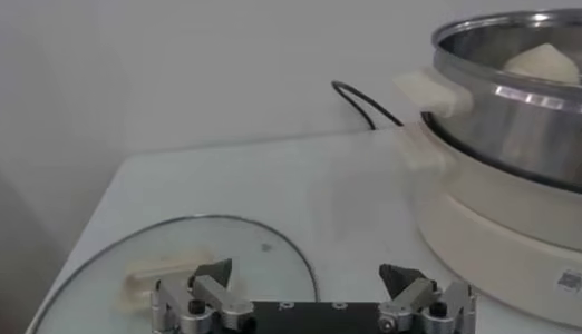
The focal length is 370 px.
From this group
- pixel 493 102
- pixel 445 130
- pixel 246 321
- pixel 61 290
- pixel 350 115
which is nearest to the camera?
pixel 246 321

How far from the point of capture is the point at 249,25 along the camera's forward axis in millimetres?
568

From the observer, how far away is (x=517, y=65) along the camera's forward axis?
396 mm

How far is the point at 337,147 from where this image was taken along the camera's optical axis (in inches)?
25.22

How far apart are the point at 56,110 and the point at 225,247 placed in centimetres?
39.3

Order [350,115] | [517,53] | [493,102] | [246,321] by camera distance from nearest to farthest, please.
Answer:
1. [246,321]
2. [493,102]
3. [517,53]
4. [350,115]

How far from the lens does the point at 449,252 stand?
0.382 meters

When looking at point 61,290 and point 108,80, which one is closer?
point 61,290

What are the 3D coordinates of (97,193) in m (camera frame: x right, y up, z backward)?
(-0.362, -0.049, -0.677)

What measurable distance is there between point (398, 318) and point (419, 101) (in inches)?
8.54

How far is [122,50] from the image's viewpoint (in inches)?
22.17

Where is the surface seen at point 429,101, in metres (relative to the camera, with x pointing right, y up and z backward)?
(0.117, 0.054, -0.311)

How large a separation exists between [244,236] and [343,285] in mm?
136

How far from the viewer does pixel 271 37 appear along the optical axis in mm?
582

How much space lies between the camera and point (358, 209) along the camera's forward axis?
0.495m

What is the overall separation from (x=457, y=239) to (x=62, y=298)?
16.26 inches

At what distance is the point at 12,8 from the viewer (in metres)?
0.515

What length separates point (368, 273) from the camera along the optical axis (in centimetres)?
40.1

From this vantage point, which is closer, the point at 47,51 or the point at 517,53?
the point at 517,53

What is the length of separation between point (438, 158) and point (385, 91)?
0.339 meters

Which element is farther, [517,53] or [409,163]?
[517,53]

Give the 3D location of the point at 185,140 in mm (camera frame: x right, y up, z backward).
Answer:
(-187, 46, -651)

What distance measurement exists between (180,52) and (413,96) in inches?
15.51
